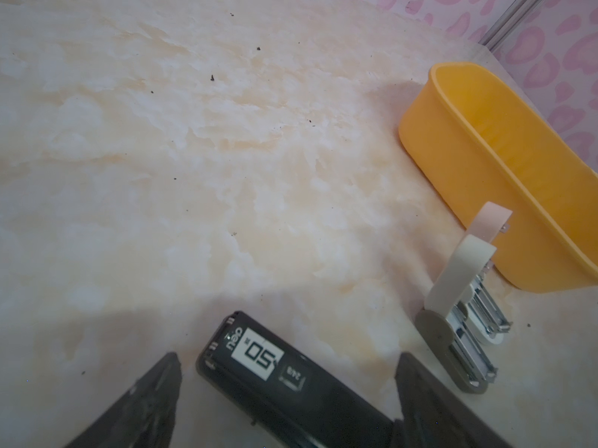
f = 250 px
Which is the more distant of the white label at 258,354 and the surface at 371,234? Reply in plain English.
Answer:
The surface at 371,234 is the more distant one.
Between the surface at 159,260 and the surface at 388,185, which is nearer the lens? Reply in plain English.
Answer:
The nearer one is the surface at 159,260.
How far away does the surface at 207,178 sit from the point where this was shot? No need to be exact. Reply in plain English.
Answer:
Looks like 18 cm.
